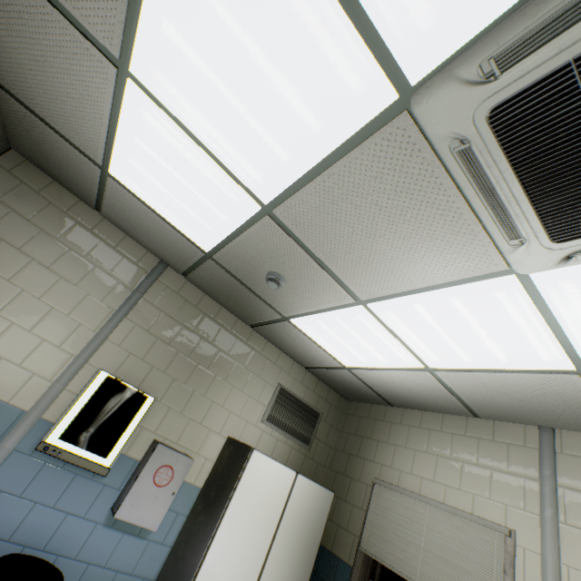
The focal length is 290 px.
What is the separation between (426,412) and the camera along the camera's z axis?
11.2 feet

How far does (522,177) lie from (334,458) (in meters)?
3.94

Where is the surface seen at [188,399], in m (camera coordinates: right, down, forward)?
(-1.07, 1.15, 3.05)

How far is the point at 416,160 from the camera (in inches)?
48.6

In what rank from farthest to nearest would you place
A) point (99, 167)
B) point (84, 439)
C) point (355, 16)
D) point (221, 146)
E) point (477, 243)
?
point (84, 439), point (99, 167), point (221, 146), point (477, 243), point (355, 16)

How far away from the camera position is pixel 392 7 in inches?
35.7

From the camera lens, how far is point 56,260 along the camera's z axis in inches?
103

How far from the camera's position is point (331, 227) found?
68.5 inches

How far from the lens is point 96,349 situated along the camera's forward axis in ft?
8.61

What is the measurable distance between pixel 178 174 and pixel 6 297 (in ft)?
6.01

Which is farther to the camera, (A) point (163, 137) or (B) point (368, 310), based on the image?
(B) point (368, 310)

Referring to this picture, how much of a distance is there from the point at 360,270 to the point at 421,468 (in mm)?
2503

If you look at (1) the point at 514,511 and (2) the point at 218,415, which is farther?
(2) the point at 218,415

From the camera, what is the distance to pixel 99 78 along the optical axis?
5.21 ft

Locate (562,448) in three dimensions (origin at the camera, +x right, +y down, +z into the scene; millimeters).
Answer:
(2254, 1313, 2408)

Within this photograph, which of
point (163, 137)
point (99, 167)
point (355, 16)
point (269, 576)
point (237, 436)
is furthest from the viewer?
point (237, 436)

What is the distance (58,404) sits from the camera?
8.00ft

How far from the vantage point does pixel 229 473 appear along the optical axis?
2766 mm

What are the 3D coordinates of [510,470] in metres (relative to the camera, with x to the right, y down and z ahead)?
(1.94, 1.59, 2.56)

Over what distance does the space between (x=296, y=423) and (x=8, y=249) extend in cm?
346

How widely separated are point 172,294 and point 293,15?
2701 millimetres

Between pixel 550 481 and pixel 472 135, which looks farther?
pixel 550 481

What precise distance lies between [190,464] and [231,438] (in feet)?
1.59
